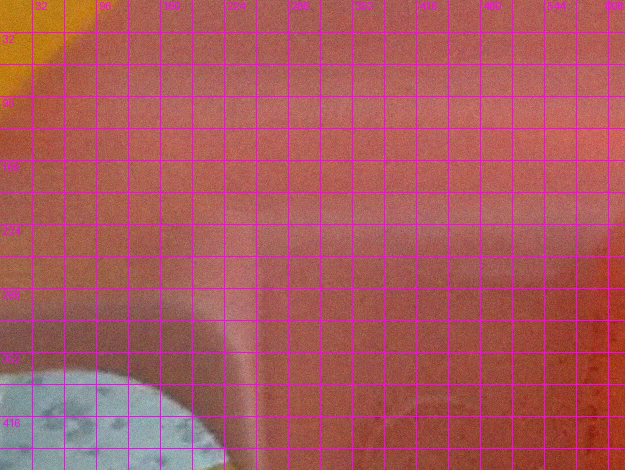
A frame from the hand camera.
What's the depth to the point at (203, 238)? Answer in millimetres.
59
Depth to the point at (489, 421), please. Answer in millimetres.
63
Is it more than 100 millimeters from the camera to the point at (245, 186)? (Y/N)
N
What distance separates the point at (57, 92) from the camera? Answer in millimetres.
79
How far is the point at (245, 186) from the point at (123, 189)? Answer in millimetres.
9
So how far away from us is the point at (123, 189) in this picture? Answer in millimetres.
67
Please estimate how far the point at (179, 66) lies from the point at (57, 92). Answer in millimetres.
10
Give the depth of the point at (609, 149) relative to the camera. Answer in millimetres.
70
